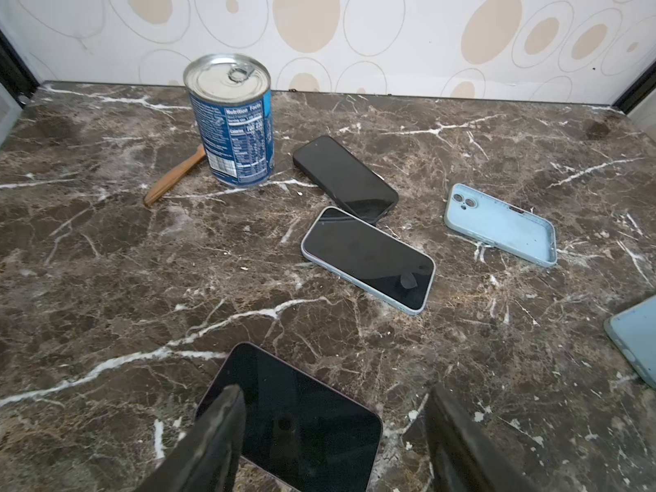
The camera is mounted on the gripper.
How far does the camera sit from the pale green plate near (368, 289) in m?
not found
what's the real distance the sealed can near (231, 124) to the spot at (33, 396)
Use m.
approx. 0.273m
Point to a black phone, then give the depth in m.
(344, 177), 0.381m
